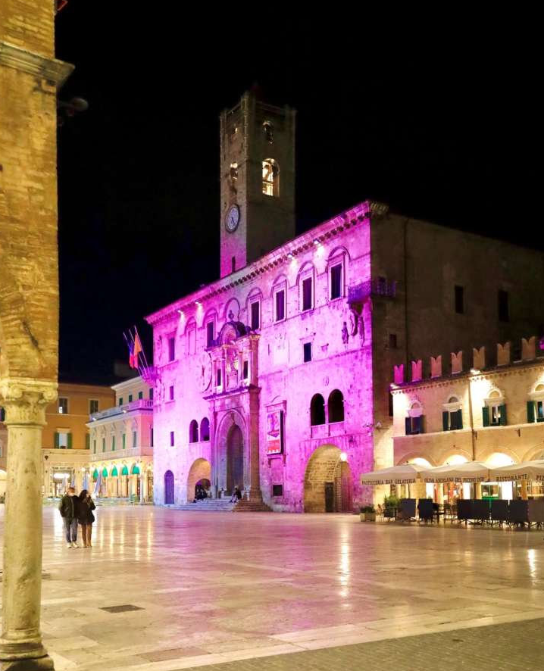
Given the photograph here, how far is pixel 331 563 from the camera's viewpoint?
52.7ft

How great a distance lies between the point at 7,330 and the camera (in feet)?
23.4

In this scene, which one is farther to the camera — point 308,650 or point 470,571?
point 470,571

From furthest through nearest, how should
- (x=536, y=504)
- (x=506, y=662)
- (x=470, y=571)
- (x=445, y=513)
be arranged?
(x=445, y=513) → (x=536, y=504) → (x=470, y=571) → (x=506, y=662)

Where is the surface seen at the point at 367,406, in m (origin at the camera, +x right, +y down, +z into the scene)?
(4.66, 3.44, 39.43)

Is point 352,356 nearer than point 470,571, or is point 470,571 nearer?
point 470,571

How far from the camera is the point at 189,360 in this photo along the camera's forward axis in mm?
58689

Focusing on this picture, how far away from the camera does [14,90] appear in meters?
7.56

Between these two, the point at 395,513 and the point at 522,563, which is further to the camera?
the point at 395,513

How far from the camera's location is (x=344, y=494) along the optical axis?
146 ft

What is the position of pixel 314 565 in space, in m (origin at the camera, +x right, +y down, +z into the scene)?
(0.82, 4.46, 15.69)

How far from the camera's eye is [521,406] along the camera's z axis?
33010 millimetres

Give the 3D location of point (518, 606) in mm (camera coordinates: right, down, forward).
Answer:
(3140, 3448, 10262)

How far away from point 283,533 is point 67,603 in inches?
624

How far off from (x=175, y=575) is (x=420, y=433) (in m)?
24.6

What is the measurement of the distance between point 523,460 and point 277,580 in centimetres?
2197

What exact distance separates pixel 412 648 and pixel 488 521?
21.7 m

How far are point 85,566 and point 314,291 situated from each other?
1173 inches

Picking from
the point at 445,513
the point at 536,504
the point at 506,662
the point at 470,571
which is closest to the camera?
the point at 506,662

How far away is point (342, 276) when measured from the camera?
4207 centimetres

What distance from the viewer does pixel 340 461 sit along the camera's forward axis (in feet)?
146

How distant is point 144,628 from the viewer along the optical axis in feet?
29.6

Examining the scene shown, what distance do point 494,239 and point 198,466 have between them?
26.4 meters
